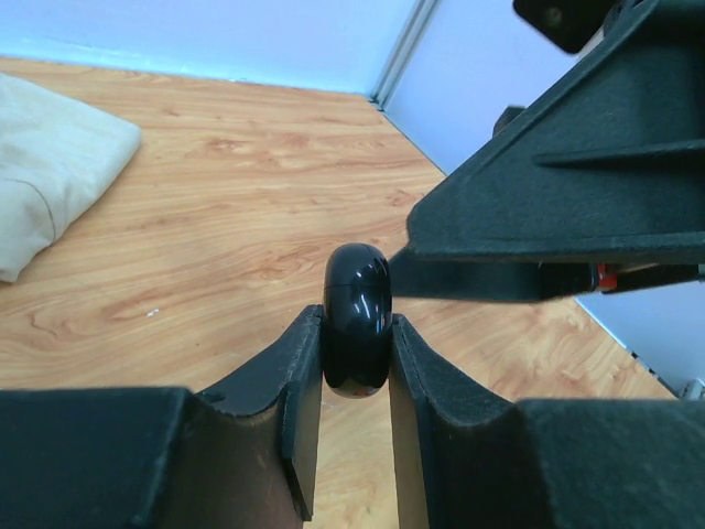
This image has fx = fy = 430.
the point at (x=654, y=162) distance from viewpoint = 9.6 cm.
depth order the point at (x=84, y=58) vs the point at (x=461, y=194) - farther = The point at (x=84, y=58).
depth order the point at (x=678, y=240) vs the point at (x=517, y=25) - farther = The point at (x=517, y=25).
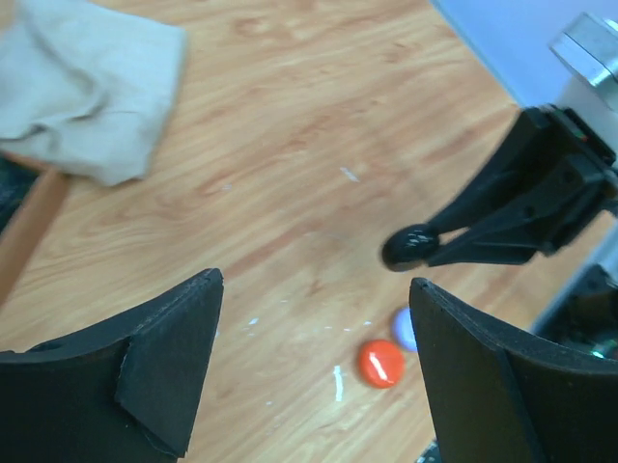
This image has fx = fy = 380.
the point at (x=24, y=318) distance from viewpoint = 32.2 cm.
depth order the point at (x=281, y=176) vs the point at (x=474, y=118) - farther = The point at (x=474, y=118).
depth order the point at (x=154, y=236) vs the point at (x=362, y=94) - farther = The point at (x=362, y=94).
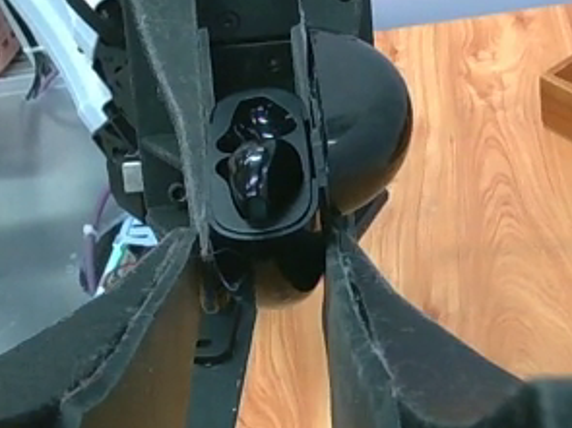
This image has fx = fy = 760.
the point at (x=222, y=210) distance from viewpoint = 13.2 cm.
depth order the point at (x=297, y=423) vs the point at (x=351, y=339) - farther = The point at (x=297, y=423).
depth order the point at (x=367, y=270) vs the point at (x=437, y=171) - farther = The point at (x=437, y=171).
